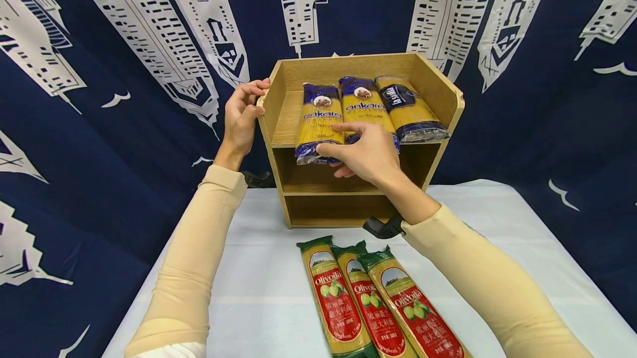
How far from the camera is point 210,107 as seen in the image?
0.62 metres

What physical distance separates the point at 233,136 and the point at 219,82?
0.27 m

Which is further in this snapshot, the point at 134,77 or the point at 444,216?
the point at 134,77

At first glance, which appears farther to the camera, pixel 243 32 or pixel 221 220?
pixel 243 32

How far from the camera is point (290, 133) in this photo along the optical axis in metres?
0.45

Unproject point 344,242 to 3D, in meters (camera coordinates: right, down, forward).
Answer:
(0.084, 0.178, 0.605)

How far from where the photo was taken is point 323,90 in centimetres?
52.2

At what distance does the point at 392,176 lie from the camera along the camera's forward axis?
30.1 cm

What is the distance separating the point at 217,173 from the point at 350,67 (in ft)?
1.33

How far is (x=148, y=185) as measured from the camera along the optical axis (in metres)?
0.61

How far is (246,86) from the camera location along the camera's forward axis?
1.321 feet

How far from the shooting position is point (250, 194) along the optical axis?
753mm

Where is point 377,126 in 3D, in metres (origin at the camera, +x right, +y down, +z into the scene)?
(0.092, -0.083, 0.332)

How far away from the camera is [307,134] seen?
0.40 m

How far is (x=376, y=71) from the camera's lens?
558mm

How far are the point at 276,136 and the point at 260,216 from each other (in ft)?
1.09

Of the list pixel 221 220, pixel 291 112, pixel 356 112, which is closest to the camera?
pixel 221 220

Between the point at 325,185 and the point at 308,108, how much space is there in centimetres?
18.4

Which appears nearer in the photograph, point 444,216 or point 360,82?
point 444,216

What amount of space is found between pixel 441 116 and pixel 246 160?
27.49 inches

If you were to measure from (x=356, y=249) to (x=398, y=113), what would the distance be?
356 mm

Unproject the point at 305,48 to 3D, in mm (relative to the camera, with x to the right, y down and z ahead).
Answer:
(-15, -330, 538)

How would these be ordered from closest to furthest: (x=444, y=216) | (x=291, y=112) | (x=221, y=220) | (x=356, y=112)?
(x=444, y=216) → (x=221, y=220) → (x=356, y=112) → (x=291, y=112)
